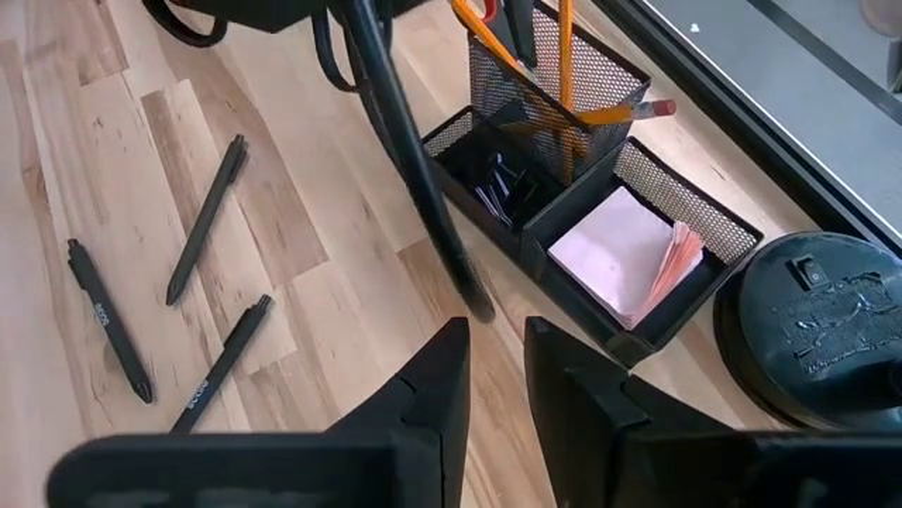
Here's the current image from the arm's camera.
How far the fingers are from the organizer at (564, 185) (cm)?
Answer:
Approx. 21.1 cm
